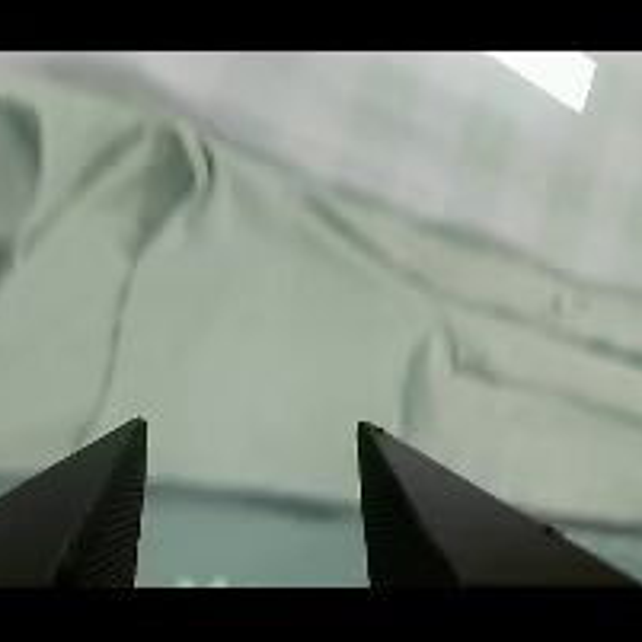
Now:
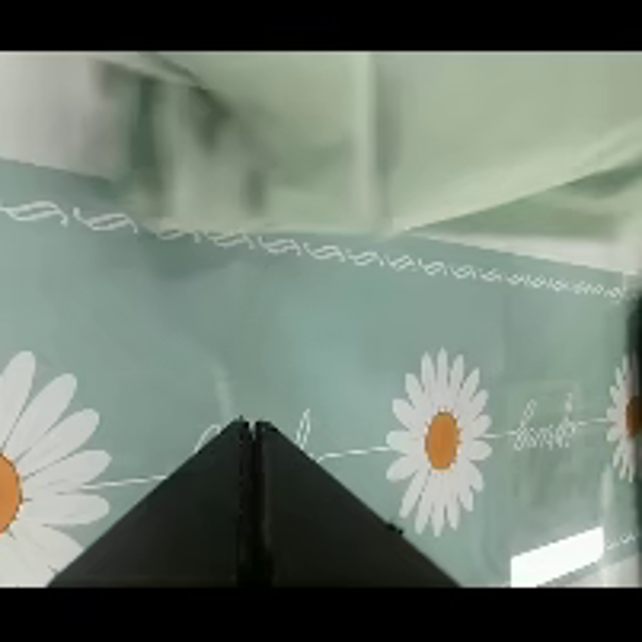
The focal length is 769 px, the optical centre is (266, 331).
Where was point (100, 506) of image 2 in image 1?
out of view
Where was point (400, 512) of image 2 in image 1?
out of view
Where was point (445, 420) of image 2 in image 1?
out of view
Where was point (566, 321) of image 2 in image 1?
out of view
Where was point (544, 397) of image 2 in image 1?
out of view
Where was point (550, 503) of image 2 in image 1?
out of view
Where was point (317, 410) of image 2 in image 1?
out of view
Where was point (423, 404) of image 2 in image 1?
out of view
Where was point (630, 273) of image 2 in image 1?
out of view
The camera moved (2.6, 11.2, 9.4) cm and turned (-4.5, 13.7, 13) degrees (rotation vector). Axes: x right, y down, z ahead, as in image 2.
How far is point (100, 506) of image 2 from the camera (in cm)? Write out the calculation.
Same point in image 1: out of view, so can't triangulate
Estimated depth ≈ 32.7 cm
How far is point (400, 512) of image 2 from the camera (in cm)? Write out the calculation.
Same point in image 1: out of view, so can't triangulate
Estimated depth ≈ 47.1 cm
